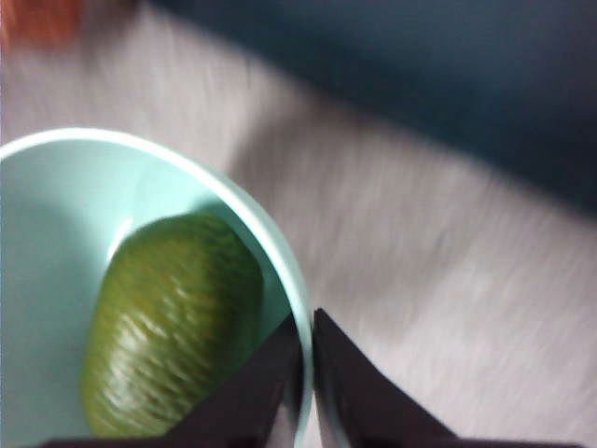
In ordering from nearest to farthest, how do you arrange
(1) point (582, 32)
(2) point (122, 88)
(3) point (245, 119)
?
1. (1) point (582, 32)
2. (3) point (245, 119)
3. (2) point (122, 88)

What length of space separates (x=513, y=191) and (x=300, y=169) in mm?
93

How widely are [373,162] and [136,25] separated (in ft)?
0.490

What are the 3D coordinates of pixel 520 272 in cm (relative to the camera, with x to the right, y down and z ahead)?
(8.9, 2.0, 17.5)

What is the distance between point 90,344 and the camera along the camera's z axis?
123mm

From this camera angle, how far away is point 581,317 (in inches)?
6.64

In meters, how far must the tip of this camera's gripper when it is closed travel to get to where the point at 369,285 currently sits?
0.077

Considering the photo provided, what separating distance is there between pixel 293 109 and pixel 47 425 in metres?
0.158

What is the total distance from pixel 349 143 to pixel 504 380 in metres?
0.123

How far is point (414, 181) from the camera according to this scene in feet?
0.611

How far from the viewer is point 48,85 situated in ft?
0.816

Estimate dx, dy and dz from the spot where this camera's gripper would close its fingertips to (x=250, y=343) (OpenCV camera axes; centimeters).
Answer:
(-1.9, 1.0, 1.6)

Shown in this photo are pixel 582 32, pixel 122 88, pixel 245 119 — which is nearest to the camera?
pixel 582 32

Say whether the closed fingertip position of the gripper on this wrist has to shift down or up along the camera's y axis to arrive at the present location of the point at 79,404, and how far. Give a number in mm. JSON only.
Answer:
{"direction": "down", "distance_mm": 32}

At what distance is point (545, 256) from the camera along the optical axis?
172 mm

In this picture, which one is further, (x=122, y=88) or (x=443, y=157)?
(x=122, y=88)

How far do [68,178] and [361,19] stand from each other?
136mm

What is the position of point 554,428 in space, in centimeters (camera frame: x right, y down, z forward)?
(10.2, 8.5, 17.3)

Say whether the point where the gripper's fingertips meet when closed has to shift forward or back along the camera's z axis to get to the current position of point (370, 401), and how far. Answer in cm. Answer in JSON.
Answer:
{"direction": "back", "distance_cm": 4.8}

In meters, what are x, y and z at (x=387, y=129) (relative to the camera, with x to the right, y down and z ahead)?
(0.036, -0.042, 0.188)

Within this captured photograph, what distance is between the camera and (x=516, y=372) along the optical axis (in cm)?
17.7

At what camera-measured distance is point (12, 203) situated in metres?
0.131

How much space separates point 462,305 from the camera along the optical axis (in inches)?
7.18

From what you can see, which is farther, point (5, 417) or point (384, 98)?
point (384, 98)

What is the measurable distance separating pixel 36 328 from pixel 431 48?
18.5 cm

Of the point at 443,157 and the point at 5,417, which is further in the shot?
the point at 443,157

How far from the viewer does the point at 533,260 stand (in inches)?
6.82
